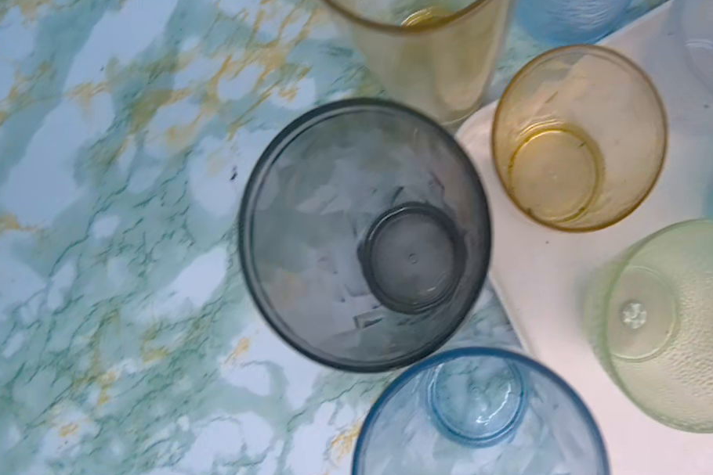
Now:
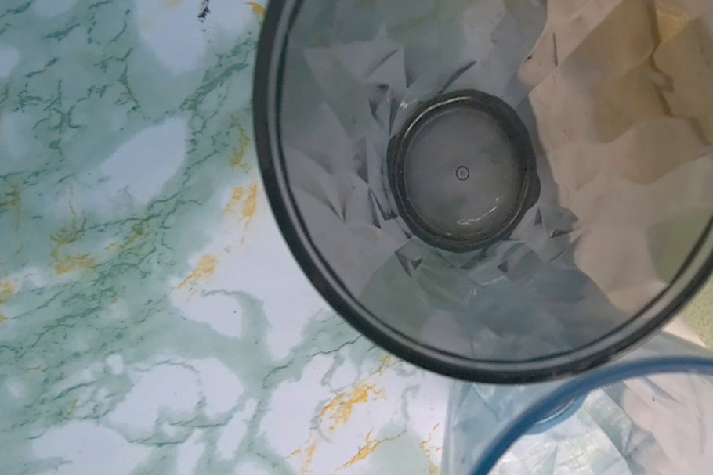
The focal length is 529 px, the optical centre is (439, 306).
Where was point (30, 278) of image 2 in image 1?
[126, 367]
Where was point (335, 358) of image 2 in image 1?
[337, 403]
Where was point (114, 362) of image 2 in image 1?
[183, 422]
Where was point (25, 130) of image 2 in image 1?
[123, 267]
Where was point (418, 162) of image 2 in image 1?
[382, 255]
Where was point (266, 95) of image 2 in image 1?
[247, 240]
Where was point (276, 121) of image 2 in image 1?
[253, 251]
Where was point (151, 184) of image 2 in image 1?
[204, 292]
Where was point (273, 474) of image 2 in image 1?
out of view
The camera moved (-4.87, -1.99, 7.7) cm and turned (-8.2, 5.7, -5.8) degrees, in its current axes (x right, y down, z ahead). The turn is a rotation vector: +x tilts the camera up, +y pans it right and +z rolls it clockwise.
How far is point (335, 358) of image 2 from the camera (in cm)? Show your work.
In image 1: (337, 403)
Lens distortion: small
Corrected for the turn = (337, 403) rotated by (8.2, -5.7, 5.8) degrees = (277, 314)
Shift in x = 277 - 335 = -58 px
Pixels from centre = 277 - 439 = -162 px
Depth = (focal length × move right - pixels from centre × move ahead) / shift = (529 × (-4.87) - (-162) × 7.7) / (-58) = (-2576.23 - (-1247.4)) / (-58) = -1328.83 / (-58) = 22.9 cm
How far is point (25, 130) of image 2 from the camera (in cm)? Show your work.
In image 1: (123, 267)
Lens distortion: small, but non-square pixels can throw off triangulation
Depth by eye ≈ 21.5 cm
